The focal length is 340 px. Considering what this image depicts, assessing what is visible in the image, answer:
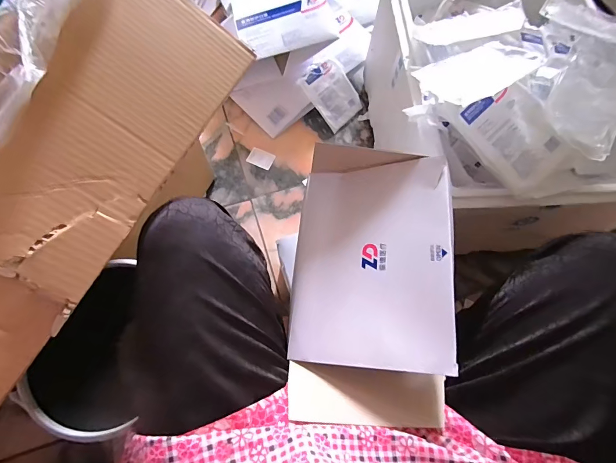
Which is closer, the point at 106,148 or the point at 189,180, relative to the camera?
the point at 106,148

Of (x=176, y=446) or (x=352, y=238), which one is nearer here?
(x=176, y=446)

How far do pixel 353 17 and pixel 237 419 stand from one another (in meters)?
1.071

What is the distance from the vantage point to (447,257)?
37.9 cm

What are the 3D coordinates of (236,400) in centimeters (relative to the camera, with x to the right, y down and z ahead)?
(-7.0, 16.5, 33.0)

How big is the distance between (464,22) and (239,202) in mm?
619

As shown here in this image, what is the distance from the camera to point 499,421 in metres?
0.347

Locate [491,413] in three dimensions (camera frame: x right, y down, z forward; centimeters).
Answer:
(19.1, 19.0, 35.3)

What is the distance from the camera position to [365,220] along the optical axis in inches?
17.49

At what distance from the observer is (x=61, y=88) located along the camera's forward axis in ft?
1.094

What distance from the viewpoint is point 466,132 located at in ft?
1.690

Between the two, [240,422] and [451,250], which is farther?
[451,250]

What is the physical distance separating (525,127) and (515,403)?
386mm

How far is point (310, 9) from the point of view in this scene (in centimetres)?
91.3

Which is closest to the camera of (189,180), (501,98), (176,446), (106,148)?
(176,446)

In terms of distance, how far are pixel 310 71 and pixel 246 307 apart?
2.503 ft

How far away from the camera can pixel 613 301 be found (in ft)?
1.109

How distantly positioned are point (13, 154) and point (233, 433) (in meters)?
0.329

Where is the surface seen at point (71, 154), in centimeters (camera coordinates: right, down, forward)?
(-23.6, -7.7, 33.7)

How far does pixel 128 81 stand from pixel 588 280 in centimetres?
53.6

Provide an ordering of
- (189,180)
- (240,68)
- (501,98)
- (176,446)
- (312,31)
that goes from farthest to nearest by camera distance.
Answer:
(312,31) > (189,180) > (501,98) > (240,68) > (176,446)

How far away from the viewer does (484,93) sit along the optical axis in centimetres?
50.5

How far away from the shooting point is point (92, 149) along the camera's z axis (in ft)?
1.136
